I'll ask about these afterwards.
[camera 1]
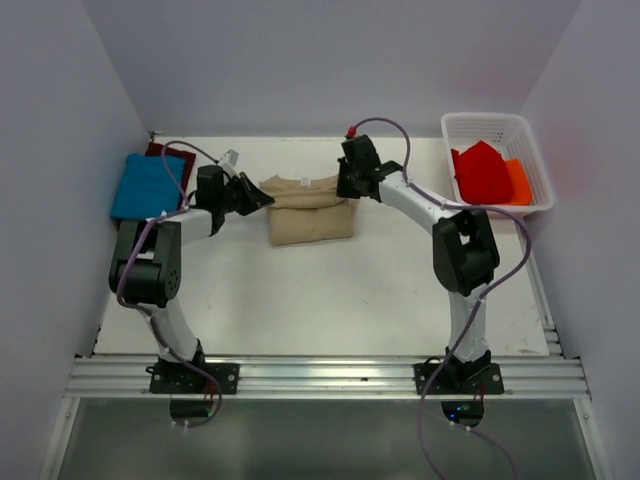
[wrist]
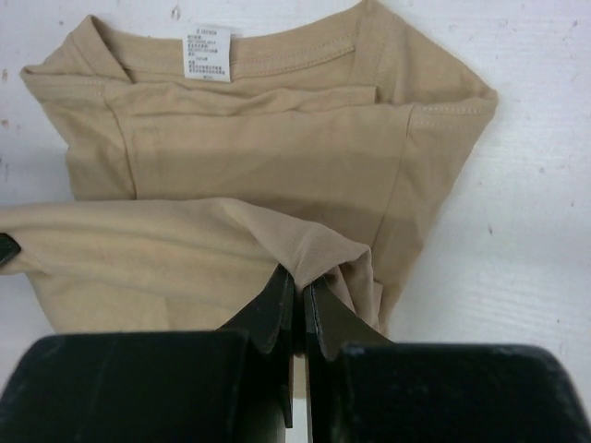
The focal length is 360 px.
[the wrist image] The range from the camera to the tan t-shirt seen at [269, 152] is 228 mm.
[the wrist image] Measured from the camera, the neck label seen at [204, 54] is 229 mm away.
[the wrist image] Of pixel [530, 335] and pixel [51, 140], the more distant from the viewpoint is pixel [51, 140].
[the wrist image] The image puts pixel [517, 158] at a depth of 198 mm.
